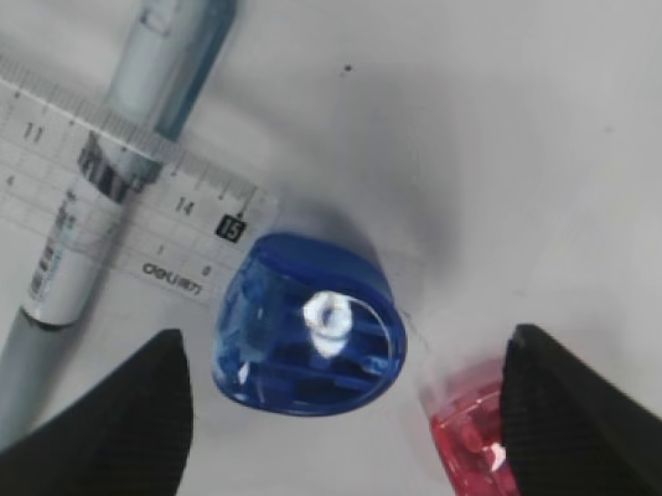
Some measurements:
The point at (396,331) is how far from the camera? Round it. Write numbers in words.
Answer: thirteen centimetres
The point at (22,211) is how far from the camera? Round it. Write numbers in words.
Answer: twelve centimetres
The point at (526,218) is how far from the camera? Round it. Write numbers in words.
Answer: fourteen centimetres
The point at (428,248) is how far from the camera? Round it. Write numbers in words.
Answer: fourteen centimetres
The point at (588,19) is how far from the camera? Round it. Write numbers in words.
Answer: twelve centimetres
The point at (325,397) is how far from the camera? Round it. Write numbers in words.
Answer: fourteen centimetres
What's the distance from my viewpoint to the point at (379,46)? Round it. Write numbers in words.
Answer: twelve centimetres
